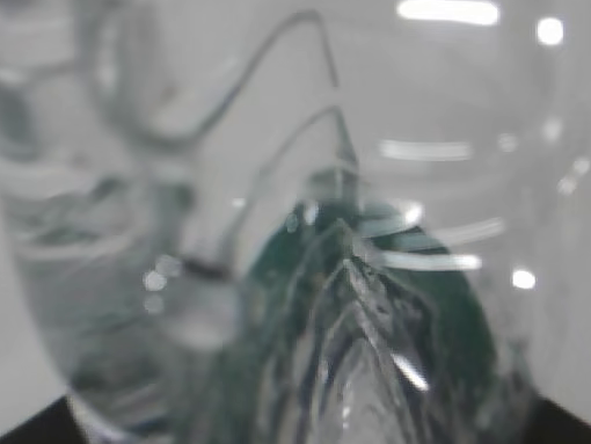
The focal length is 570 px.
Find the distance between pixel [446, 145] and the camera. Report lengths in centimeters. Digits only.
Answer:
27.5
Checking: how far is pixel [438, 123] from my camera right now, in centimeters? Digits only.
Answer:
27.6
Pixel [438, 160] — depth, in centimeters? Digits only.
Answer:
27.3
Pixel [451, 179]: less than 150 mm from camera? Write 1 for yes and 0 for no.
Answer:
0
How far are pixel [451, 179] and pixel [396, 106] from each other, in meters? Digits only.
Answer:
0.044
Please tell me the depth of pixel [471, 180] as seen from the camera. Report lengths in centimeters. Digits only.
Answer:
27.3
